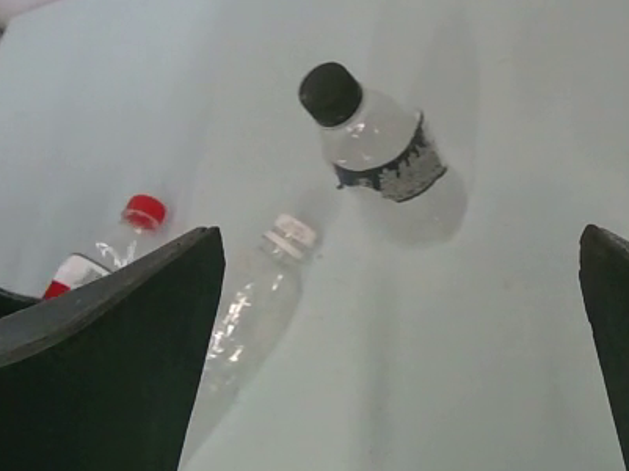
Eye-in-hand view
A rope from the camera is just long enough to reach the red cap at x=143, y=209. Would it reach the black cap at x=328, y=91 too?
yes
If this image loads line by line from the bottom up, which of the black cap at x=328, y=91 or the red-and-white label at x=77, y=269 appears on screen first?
the red-and-white label
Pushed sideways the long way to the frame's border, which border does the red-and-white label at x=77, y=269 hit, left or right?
right
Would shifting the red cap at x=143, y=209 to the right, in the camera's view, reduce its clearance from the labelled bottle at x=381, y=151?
yes
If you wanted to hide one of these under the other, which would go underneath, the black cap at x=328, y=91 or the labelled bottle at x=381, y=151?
the black cap
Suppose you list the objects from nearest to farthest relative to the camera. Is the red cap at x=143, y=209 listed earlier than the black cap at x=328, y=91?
no
